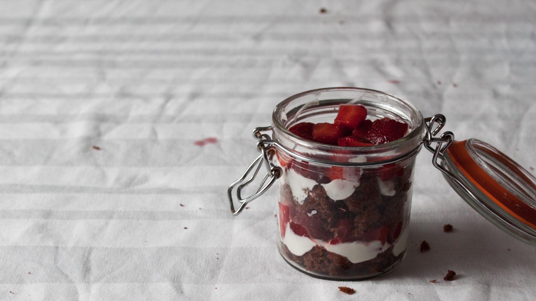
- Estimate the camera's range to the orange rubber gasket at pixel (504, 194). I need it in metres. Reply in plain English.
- That's 0.512 meters.
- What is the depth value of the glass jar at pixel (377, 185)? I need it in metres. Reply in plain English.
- 0.496 meters from the camera.
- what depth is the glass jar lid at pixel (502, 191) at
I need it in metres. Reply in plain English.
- Somewhere near 0.512 meters.
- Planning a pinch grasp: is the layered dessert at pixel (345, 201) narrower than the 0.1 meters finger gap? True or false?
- true
